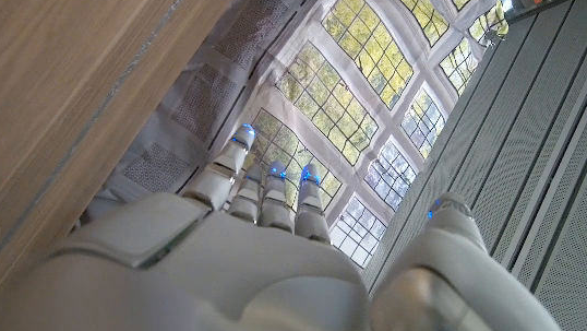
> Is the spot at (314,44) less than 0.29 m away from where the picture was taken?
No
> What depth does the camera see the spot at (538,157) at?
~1.264 m
> Looking at this photo, what's the depth of the spot at (446,78)?
~0.913 m
> I'm trying to figure out if the spot at (489,86) or the spot at (514,175) is closer to the camera. Which?
The spot at (514,175)
> Could you work out the distance between the spot at (538,157) and the spot at (194,51)?
~1.722 m
> How far is the spot at (194,51) from where the picture was taken?
~0.638 m
